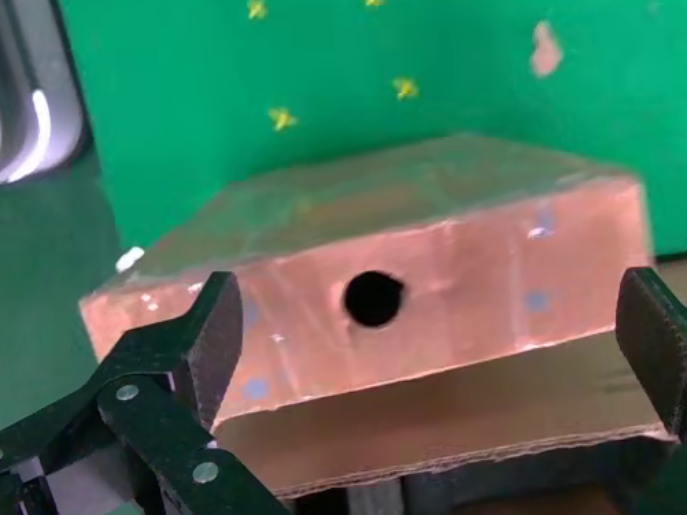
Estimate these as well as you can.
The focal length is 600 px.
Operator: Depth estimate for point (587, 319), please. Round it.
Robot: ~18 centimeters
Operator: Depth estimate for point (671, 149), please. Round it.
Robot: ~39 centimeters
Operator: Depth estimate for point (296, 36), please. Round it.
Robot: ~38 centimeters
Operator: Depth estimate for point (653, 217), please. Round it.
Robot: ~40 centimeters
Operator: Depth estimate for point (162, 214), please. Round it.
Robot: ~42 centimeters
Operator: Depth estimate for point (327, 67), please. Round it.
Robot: ~39 centimeters
